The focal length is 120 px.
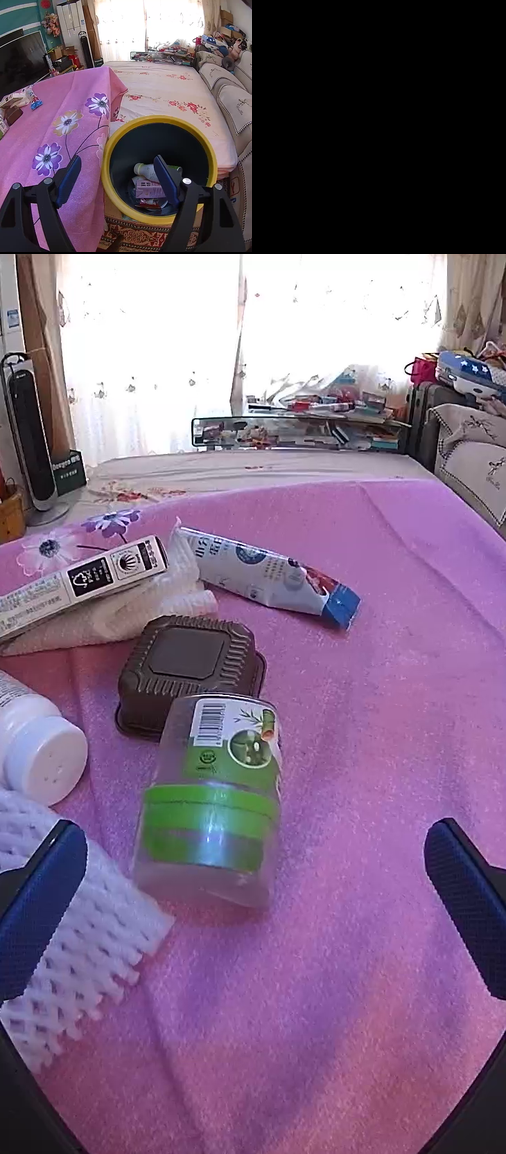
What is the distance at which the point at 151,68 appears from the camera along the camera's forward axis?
173.2cm

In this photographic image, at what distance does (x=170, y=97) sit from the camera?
113.8cm

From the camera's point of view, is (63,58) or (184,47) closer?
(63,58)

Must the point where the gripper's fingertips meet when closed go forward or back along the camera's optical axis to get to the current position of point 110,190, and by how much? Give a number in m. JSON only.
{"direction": "forward", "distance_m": 0.040}

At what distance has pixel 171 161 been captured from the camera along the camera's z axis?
32.2 cm

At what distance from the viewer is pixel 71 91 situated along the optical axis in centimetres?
30.6

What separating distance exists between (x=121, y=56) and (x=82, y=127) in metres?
2.691

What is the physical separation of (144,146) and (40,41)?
2.173m

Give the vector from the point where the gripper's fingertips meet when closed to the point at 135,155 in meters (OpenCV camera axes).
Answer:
(0.038, 0.048, 0.203)

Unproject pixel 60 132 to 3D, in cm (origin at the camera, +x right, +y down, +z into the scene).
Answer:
(-12.5, 1.2, 20.4)

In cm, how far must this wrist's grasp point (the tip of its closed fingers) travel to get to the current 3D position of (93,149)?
6.5

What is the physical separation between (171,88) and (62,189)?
1419 millimetres

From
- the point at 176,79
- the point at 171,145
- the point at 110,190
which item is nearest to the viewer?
the point at 110,190

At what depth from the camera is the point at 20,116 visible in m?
0.260

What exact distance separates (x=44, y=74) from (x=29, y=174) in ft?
6.709

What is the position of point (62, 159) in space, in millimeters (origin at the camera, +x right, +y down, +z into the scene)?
(-100, 53, 164)

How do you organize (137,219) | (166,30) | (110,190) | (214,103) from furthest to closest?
1. (166,30)
2. (214,103)
3. (110,190)
4. (137,219)

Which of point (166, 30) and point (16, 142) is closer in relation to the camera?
point (16, 142)

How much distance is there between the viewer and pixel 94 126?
20.8 centimetres

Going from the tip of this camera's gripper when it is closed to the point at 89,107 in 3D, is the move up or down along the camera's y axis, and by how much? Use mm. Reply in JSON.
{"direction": "up", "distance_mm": 77}

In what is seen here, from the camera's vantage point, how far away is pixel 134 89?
4.181ft

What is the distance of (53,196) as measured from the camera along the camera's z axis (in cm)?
5.3

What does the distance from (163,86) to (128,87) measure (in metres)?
0.415

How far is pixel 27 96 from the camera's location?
0.976 feet

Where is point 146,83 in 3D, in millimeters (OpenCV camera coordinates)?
(253, -513, 1365)

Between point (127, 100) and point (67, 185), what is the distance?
110.0 centimetres
